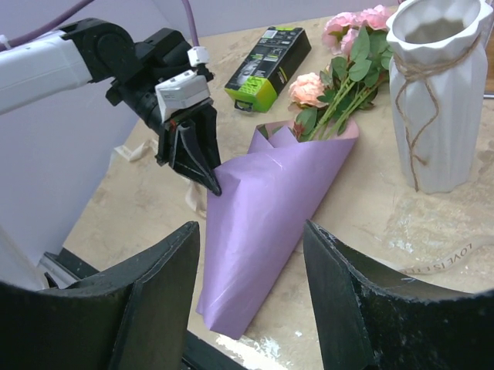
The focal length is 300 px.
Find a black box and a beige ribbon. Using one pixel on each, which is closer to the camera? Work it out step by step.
Black box: at (255, 86), depth: about 59.6 cm
Beige ribbon: at (414, 72), depth: about 25.0 cm
Depths: 25.0 < 59.6
Answer: beige ribbon
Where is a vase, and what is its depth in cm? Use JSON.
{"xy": [438, 65], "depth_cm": 23.6}
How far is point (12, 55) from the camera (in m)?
0.311
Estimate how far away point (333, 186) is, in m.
0.478
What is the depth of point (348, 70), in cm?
49.4
